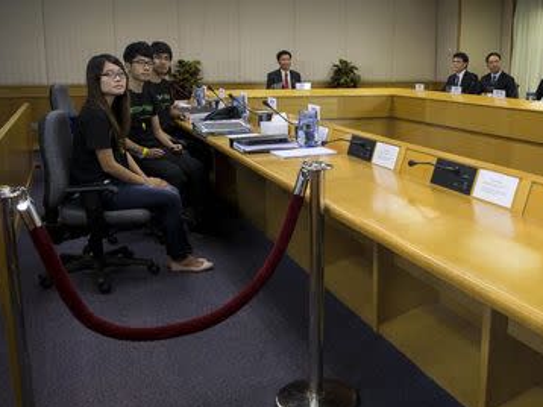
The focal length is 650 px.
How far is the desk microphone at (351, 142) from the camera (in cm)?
279.7
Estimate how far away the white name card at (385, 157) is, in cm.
261.4
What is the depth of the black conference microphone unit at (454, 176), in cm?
212.9
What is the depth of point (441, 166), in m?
2.168
